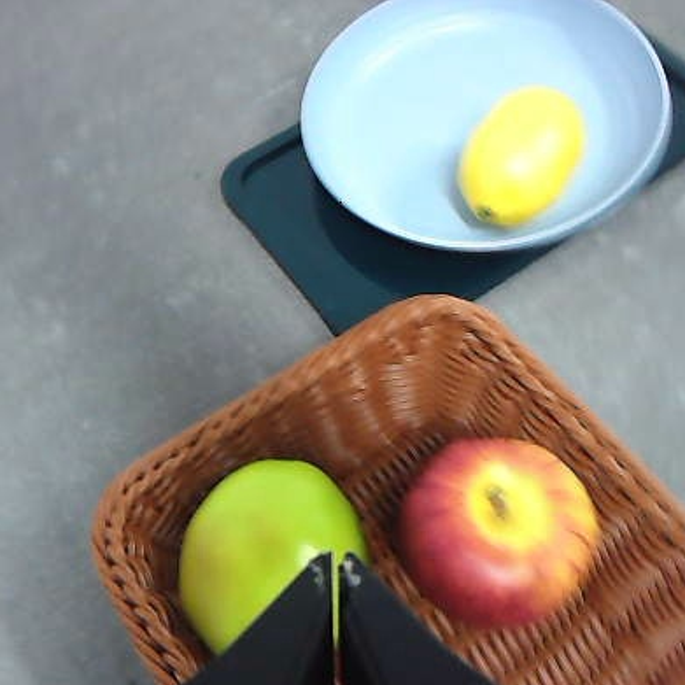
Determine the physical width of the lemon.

7.4 centimeters

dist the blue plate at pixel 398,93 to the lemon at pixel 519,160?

12.5 centimeters

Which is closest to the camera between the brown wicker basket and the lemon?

The brown wicker basket

